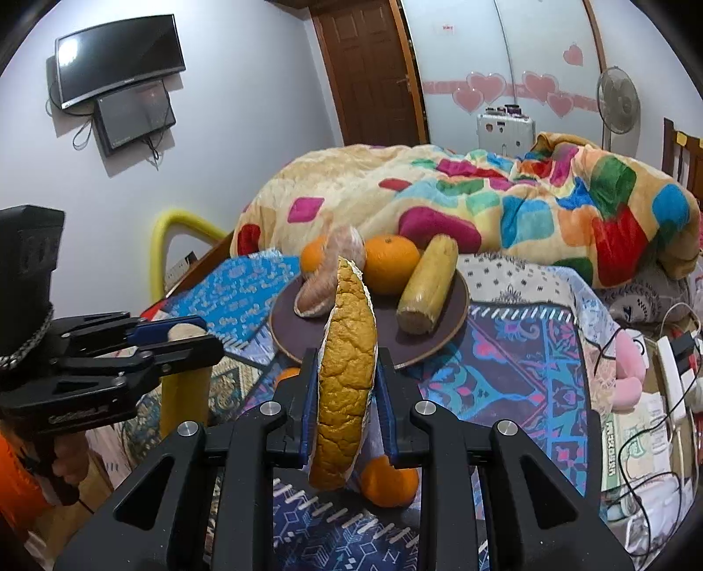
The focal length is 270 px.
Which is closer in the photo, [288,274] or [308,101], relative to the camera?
[288,274]

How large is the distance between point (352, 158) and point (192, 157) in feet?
3.19

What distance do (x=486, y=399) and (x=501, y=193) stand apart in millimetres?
492

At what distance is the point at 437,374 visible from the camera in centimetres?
19.8

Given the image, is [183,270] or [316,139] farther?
[316,139]

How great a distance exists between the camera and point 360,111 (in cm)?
229.8

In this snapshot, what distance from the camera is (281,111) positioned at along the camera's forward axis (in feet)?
5.91

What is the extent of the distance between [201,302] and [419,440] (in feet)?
1.26

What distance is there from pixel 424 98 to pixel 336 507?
7.141ft

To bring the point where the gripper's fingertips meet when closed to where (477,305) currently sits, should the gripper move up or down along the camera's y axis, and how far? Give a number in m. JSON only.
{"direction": "up", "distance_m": 0.022}

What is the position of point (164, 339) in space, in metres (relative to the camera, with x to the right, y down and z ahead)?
(-0.121, 0.033, 0.154)

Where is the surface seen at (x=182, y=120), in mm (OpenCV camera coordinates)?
(-874, -933, 1068)

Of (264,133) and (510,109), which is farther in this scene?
(264,133)

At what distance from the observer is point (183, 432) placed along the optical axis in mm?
61

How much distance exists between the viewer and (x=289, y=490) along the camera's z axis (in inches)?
5.58

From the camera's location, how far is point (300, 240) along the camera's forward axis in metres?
0.61

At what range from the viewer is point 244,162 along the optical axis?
1559 millimetres

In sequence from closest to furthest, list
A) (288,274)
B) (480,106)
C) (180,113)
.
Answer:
(288,274) < (180,113) < (480,106)

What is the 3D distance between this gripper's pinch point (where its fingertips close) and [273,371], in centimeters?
13.0

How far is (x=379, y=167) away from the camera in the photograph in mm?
835

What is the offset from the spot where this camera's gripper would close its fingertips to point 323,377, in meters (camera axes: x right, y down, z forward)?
(-0.009, -0.004, -0.030)

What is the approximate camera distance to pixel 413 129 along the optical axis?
220.6 cm

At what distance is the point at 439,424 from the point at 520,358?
0.546 ft

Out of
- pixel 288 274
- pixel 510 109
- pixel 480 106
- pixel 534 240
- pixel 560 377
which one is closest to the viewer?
pixel 560 377

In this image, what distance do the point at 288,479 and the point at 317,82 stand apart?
119.31 inches

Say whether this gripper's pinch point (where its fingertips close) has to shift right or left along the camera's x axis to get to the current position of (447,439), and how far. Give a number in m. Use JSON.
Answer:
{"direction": "right", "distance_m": 0.028}

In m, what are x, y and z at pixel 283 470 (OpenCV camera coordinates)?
(-0.041, 0.124, 0.156)
